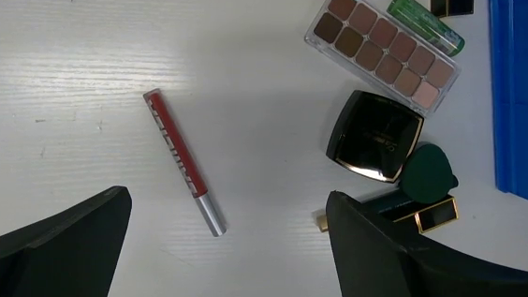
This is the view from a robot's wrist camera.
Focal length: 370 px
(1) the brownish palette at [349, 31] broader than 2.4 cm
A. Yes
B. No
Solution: A
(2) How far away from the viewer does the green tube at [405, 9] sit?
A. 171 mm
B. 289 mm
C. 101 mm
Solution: B
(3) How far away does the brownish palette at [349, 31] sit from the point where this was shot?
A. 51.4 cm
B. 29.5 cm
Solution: B
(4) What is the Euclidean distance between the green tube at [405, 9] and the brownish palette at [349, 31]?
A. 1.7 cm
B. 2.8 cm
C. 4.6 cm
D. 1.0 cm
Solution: C
